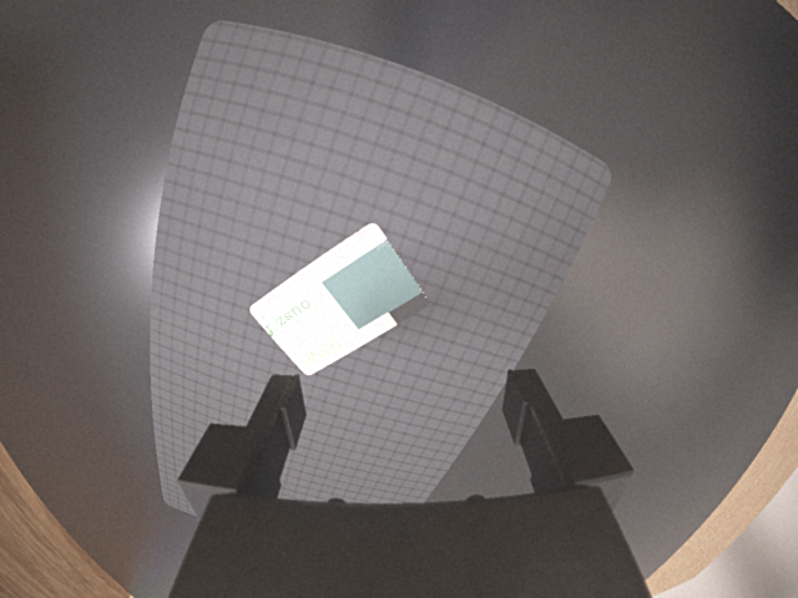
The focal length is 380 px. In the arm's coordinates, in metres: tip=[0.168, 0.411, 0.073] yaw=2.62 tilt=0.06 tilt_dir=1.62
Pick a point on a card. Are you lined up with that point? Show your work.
Card: pixel (341, 300)
Spot straight below the gripper: (399, 333)
Error right in the image ≈ -0.031 m
Error up in the image ≈ 0.022 m
Image right, in the arm's axes = (cos(yaw), sin(yaw)) = (cos(2.62), sin(2.62)) = (-0.867, 0.498)
Image up, in the arm's axes = (-sin(yaw), cos(yaw)) = (-0.498, -0.867)
Move = error right × image right + error up × image up = -0.031 × (-0.867, 0.498) + 0.022 × (-0.498, -0.867) = (0.016, -0.035) m
New position = tip + move = (0.168, 0.411) + (0.016, -0.035) = (0.184, 0.376) m
Length of the move = √(0.016² + (-0.035)²) = 0.038 m
Lined up (within 0.02 m)? 0.038 ≥ 0.02, so no
